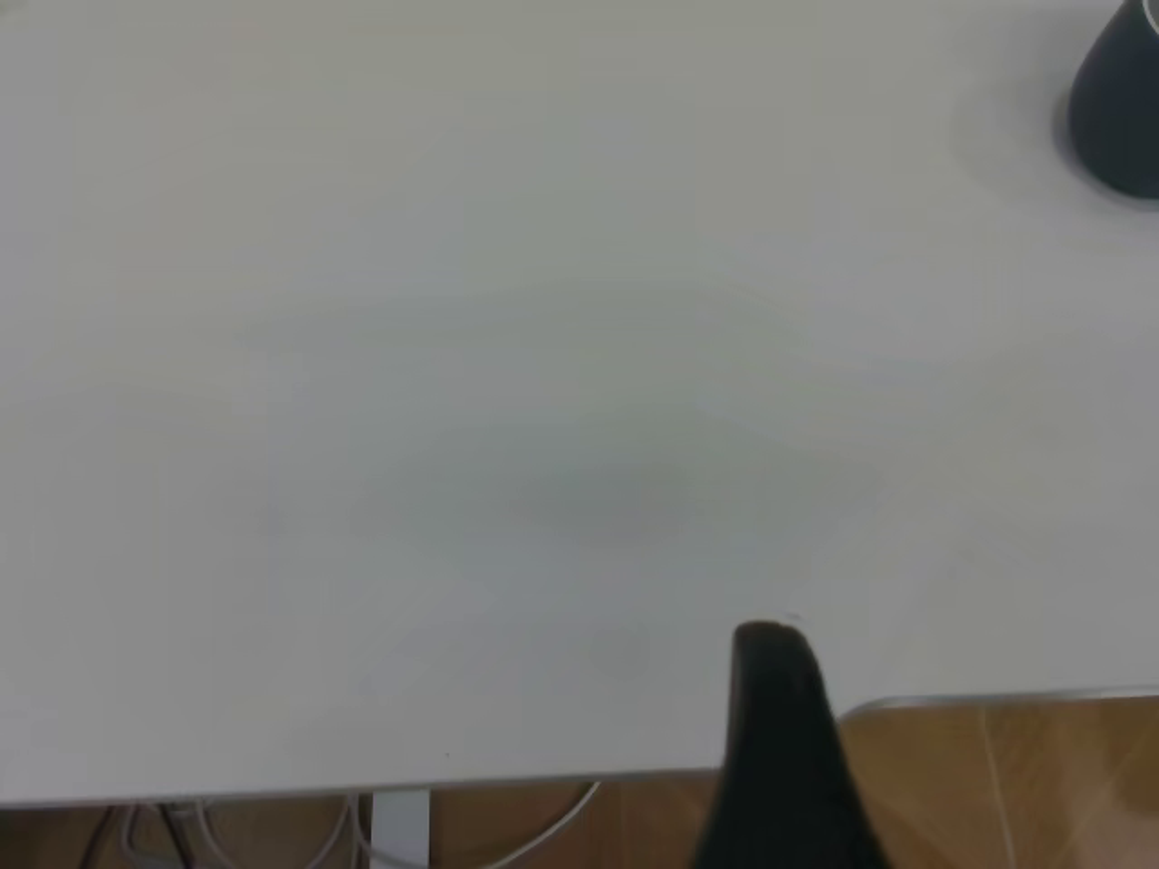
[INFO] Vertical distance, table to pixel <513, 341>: 0.0 cm
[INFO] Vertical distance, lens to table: 45.9 cm
